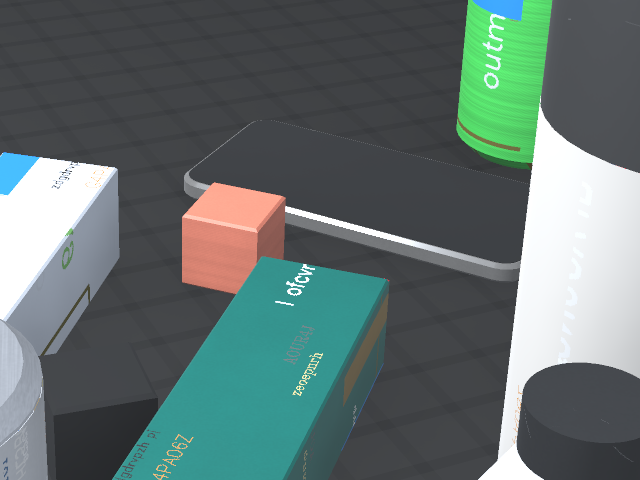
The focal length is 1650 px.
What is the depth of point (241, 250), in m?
0.59
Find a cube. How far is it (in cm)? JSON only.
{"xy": [230, 236], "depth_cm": 59.3}
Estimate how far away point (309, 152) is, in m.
0.69
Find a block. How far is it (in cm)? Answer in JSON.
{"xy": [94, 410], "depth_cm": 48.6}
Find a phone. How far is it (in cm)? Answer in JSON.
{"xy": [377, 197], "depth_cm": 65.9}
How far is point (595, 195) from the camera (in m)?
0.38
